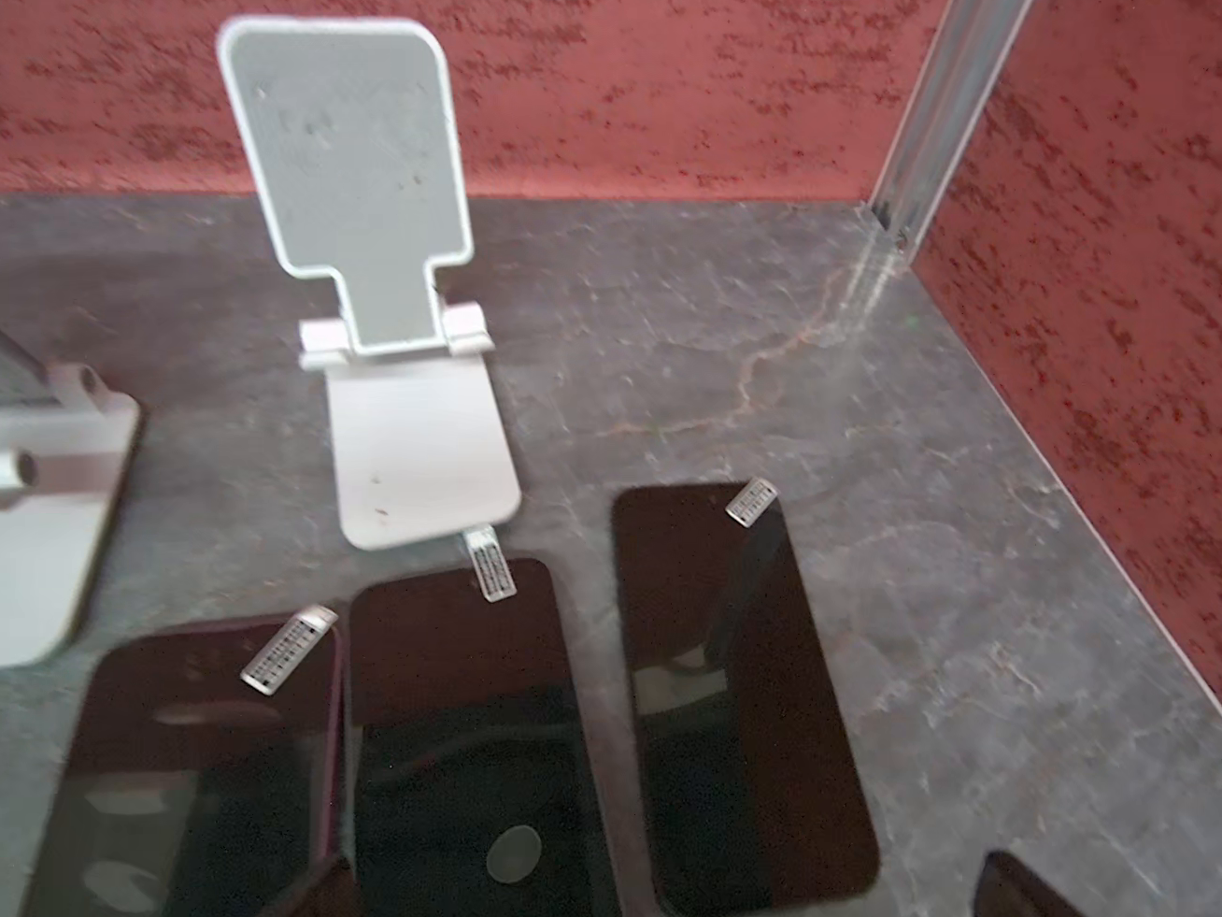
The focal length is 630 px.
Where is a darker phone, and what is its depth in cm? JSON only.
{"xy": [757, 813], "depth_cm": 19.9}
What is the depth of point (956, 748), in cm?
22.6
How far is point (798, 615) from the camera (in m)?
0.238
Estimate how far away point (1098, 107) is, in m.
0.337
